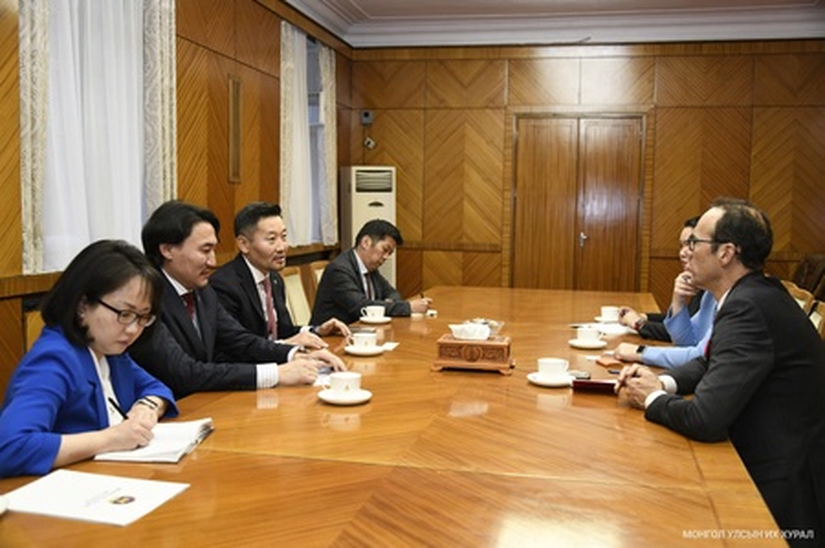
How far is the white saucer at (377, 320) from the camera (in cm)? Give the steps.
Edge pixels: (359, 320), (392, 320)
Actual size ≈ 17.2 cm
Apparent size = 392 − 359 = 33 px
Focal length ≈ 790 px
Depth = focal length × actual size / apparent size = 790 × 17.2 / 33 = 411.8 cm
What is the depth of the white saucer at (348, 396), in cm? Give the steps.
Edge pixels: (317, 396), (372, 397)
Actual size ≈ 16.1 cm
Apparent size = √((372 − 317)² + (397 − 396)²) = 55 px
Depth = focal length × actual size / apparent size = 790 × 16.1 / 55 = 231.3 cm
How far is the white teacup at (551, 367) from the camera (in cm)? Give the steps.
Edge pixels: (537, 365), (569, 367)
Actual size ≈ 10.6 cm
Apparent size = √((569 − 537)² + (367 − 365)²) = 32 px
Depth = focal length × actual size / apparent size = 790 × 10.6 / 32 = 261.7 cm
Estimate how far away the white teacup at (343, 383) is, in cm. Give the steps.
Edge pixels: (329, 381), (361, 381)
Actual size ≈ 9.6 cm
Apparent size = 361 − 329 = 32 px
Depth = focal length × actual size / apparent size = 790 × 9.6 / 32 = 237.0 cm
